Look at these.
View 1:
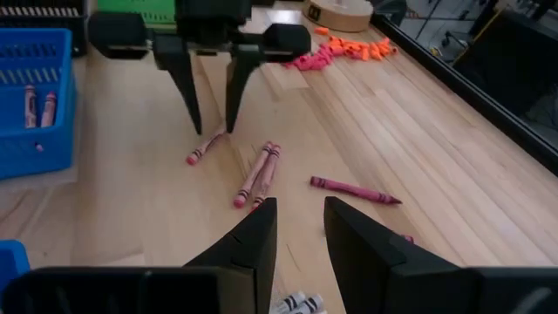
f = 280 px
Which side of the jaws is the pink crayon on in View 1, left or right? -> right
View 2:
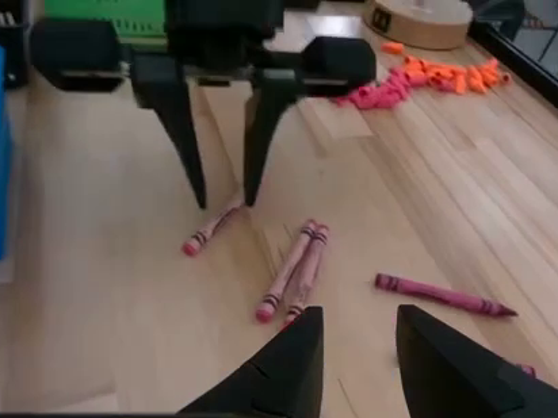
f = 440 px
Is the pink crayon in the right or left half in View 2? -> right
